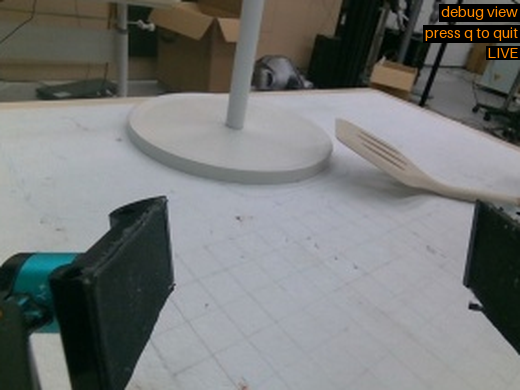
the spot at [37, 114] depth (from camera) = 389 mm
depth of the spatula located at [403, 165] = 375 mm
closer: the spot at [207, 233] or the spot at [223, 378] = the spot at [223, 378]
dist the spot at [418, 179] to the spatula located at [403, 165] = 20 mm
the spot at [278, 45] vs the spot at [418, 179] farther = the spot at [278, 45]
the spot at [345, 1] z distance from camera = 3291 mm
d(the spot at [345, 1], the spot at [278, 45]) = 712 mm
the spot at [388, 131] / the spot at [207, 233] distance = 359 mm
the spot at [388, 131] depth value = 537 mm
